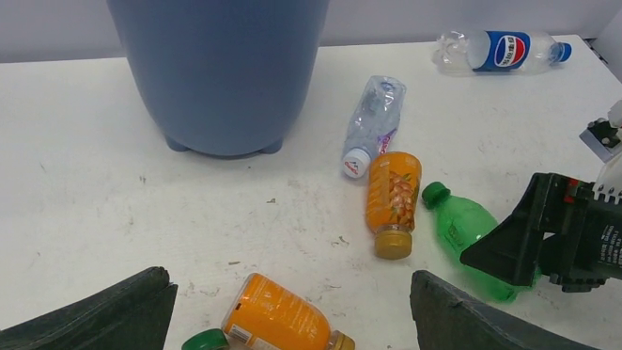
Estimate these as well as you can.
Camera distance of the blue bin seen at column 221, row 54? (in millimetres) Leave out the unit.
355
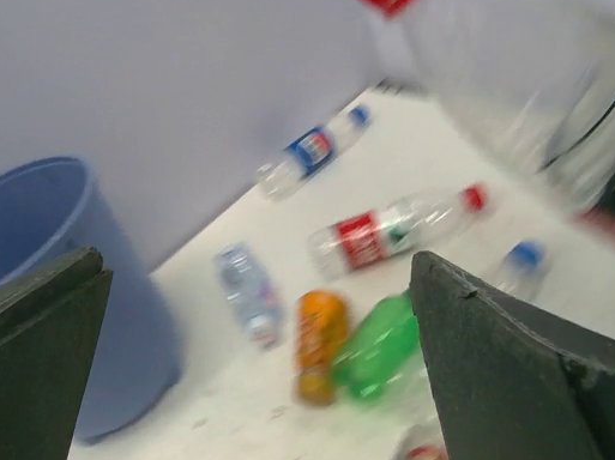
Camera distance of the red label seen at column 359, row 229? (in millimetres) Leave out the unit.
643
